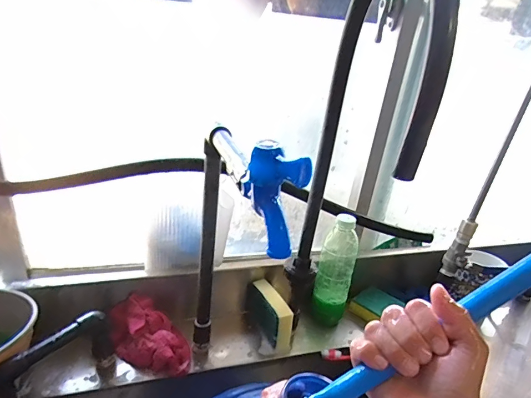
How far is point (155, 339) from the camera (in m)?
0.581
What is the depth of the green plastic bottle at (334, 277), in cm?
69.7
